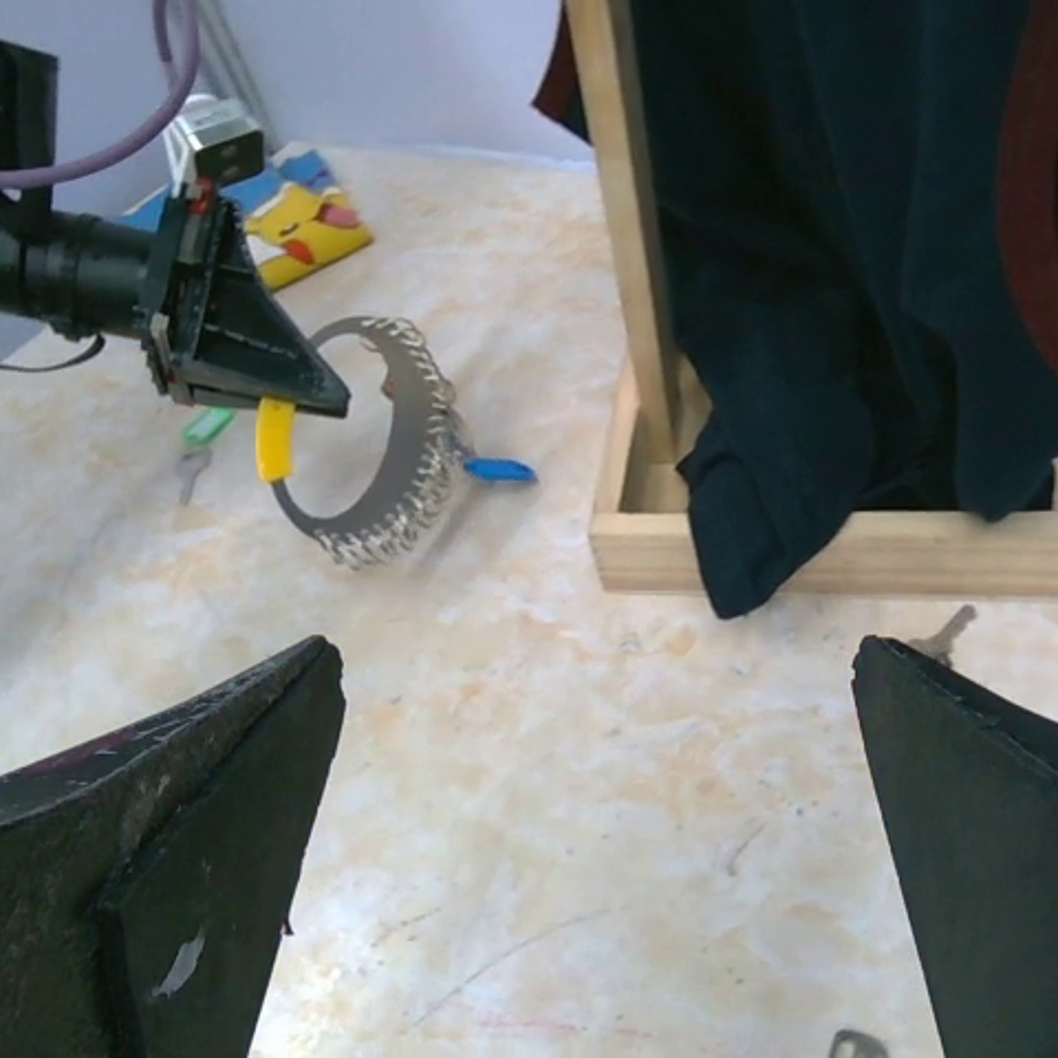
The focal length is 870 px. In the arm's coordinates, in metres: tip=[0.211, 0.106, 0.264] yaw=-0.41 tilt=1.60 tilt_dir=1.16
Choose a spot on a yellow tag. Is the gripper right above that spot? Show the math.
Yellow tag: at (276, 413)
Spot straight below the gripper: (710, 1015)
Offset right in the image ≈ -0.202 m
Offset up in the image ≈ 0.263 m
Image right, in the arm's axes = (cos(yaw), sin(yaw)) = (cos(-0.41), sin(-0.41)) = (0.917, -0.399)
Image up, in the arm's axes = (-sin(yaw), cos(yaw)) = (0.399, 0.917)
Move = offset right · image right + offset up · image up = -0.202 · (0.917, -0.399) + 0.263 · (0.399, 0.917) = (-0.080, 0.322) m
Goal = tip + move = (0.211, 0.106) + (-0.080, 0.322) = (0.131, 0.428) m
Distance to move = √((-0.080)² + 0.322²) = 0.332 m
Lined up (within 0.02 m)? 0.332 ≥ 0.02, so no
